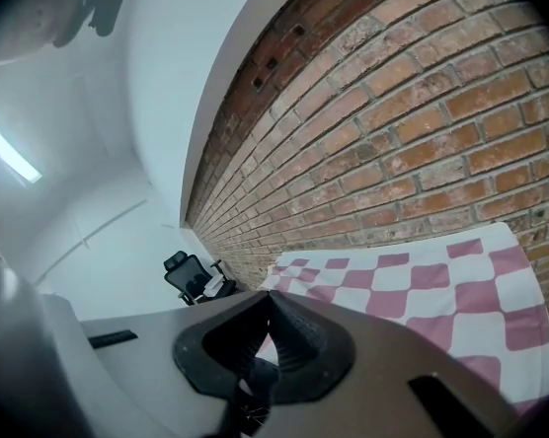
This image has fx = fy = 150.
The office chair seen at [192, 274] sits 174.2cm from the camera.
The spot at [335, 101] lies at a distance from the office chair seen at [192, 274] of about 215.2cm.
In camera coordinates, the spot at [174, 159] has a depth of 75.1cm.
